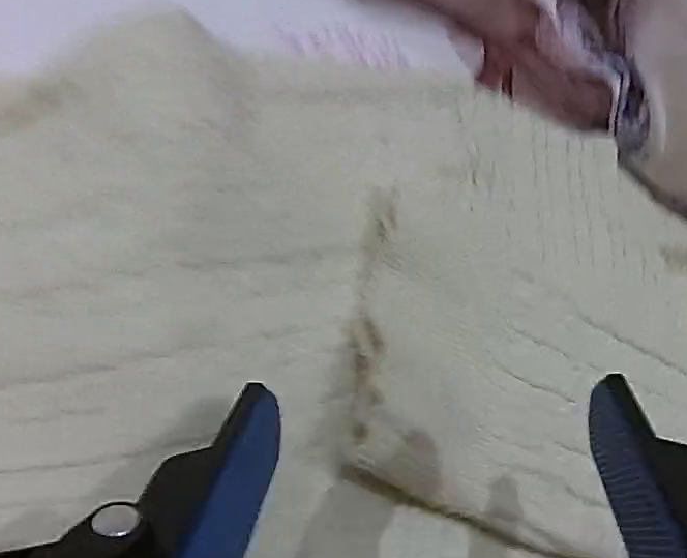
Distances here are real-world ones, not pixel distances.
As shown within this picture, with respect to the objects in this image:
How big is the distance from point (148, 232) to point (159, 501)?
2.68 inches

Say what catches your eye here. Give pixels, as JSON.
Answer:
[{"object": "cream cable-knit sweater", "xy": [7, 303]}]

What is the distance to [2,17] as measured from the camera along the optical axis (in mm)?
165

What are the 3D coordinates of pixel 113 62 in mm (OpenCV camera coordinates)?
(-59, -52, 145)

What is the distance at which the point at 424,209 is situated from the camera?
197 millimetres

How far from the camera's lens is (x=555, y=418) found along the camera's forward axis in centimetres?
17.9

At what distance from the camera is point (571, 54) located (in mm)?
265

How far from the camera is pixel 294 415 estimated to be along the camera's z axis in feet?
0.452

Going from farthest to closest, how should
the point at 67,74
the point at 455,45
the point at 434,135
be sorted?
the point at 455,45 > the point at 434,135 > the point at 67,74

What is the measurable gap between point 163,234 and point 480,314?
0.096 metres

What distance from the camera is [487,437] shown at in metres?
0.165

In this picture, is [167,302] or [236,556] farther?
[167,302]

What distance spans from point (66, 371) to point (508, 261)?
142 mm

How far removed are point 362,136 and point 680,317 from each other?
0.154 meters

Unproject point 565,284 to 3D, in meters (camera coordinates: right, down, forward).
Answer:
(0.077, 0.002, 0.214)

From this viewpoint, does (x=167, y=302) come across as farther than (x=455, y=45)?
No

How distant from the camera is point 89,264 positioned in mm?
129

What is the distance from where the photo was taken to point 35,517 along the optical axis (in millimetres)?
100
